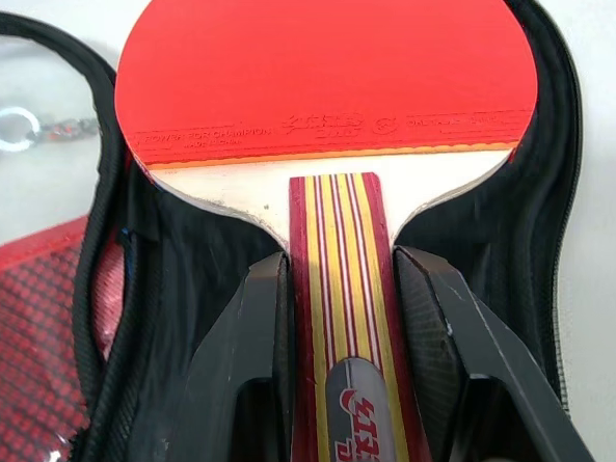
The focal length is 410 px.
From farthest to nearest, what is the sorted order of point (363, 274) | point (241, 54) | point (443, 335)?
1. point (241, 54)
2. point (363, 274)
3. point (443, 335)

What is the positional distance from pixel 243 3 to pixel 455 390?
126 millimetres

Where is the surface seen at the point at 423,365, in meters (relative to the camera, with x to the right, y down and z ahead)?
(0.021, 0.024, 0.074)

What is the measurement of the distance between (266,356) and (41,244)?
5.20 inches

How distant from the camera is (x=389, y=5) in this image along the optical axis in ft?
0.42

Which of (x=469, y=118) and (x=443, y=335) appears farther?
(x=469, y=118)

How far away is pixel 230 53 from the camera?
12.5 cm

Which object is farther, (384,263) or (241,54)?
(241,54)

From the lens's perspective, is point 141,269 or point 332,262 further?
point 141,269

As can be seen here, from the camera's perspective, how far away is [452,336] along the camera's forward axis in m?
0.07

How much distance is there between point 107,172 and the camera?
0.15 m

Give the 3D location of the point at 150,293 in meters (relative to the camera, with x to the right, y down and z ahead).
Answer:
(-0.051, 0.020, 0.133)

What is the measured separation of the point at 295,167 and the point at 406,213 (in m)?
0.03

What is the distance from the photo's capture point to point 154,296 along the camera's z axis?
133 mm

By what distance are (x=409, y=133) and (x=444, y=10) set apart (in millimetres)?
45

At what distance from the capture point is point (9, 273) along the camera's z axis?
0.485 ft

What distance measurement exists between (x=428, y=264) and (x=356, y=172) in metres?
0.04

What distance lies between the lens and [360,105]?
120 mm

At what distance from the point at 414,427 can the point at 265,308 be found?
0.04 m

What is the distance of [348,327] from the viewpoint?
0.09 metres

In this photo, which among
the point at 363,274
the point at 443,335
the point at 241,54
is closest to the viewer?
the point at 443,335

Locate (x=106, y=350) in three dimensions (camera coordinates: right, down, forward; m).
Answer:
(-0.064, 0.038, 0.129)

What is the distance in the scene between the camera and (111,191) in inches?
5.88
